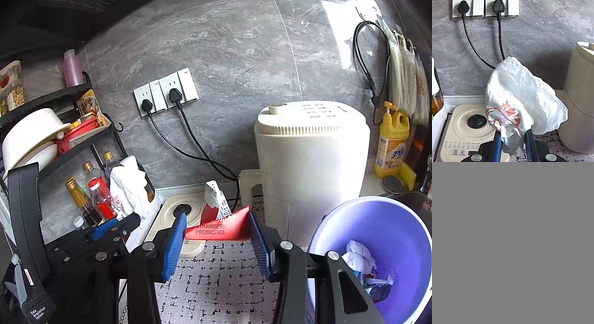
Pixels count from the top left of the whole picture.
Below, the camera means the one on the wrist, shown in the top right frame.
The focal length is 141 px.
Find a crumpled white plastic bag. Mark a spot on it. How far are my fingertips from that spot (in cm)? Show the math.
Where the fingertips would meet: pixel (511, 132), depth ≈ 13.1 cm
Crumpled white plastic bag: pixel (524, 100), depth ≈ 10.6 cm
Forward = object depth - fingertip depth = 10.6 - 13.1 = -2.5 cm
Right of the fingertips ≈ 0.9 cm
Down from the fingertips ≈ -3.1 cm
Straight-line distance = √(forward² + right² + down²) = √((-2.5)² + 0.9² + (-3.1)²) = 4.1 cm
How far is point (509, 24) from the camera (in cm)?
34.5
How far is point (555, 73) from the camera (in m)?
0.44
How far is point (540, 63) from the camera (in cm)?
41.7
